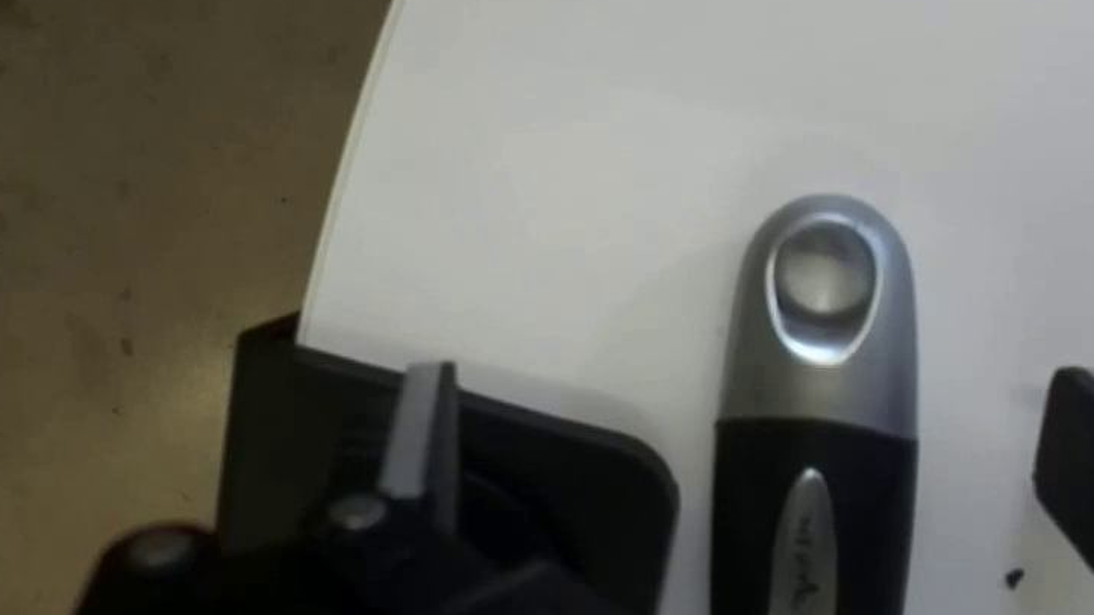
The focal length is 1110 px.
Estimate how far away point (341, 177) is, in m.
0.196
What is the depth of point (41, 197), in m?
1.117
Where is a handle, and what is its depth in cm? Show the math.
Location: (815, 447)
Opposite edges: (716, 421), (917, 429)
Size in the image = √((917 - 716)² + (429 - 421)²) = 201 px
Physical size ≈ 2.9 cm
Depth = focal length · physical size / size in the image = 1110 · 2.9 / 201 = 16.0 cm
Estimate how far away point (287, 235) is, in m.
1.043
